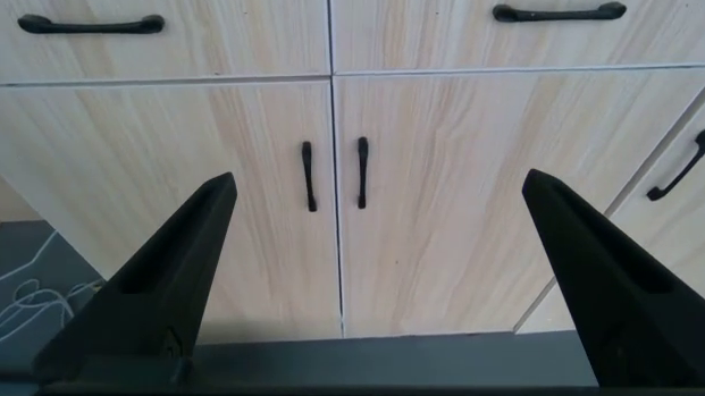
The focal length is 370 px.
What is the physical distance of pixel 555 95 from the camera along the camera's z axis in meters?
0.474

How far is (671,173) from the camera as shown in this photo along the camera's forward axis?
605mm

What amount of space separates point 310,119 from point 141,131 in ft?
0.696

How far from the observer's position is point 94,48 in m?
0.374

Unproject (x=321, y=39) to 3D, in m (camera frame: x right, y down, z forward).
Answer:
(-0.032, -0.165, 0.383)

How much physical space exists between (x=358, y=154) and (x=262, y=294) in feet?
1.678

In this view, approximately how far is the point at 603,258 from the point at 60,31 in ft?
1.517

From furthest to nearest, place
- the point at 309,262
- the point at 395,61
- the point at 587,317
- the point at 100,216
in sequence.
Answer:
1. the point at 309,262
2. the point at 100,216
3. the point at 395,61
4. the point at 587,317

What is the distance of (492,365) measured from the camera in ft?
3.309

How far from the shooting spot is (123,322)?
6.8 cm

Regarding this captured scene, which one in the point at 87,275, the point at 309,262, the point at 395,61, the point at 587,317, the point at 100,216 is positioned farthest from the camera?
the point at 87,275

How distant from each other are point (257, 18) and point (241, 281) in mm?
607

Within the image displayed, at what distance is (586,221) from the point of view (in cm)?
9.9

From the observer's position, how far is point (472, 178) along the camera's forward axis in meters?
0.585

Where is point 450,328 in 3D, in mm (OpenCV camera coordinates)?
(300, 403, 1134)

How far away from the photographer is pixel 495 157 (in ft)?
1.818

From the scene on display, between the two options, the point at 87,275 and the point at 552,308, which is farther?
the point at 87,275

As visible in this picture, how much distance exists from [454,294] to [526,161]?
0.481 metres

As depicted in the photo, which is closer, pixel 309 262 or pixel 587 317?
pixel 587 317

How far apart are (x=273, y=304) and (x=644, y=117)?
32.51 inches

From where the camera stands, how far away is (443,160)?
0.546 m

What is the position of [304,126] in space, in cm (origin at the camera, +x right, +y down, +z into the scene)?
(-6.1, -9.1, 47.2)

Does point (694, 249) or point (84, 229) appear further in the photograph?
point (694, 249)
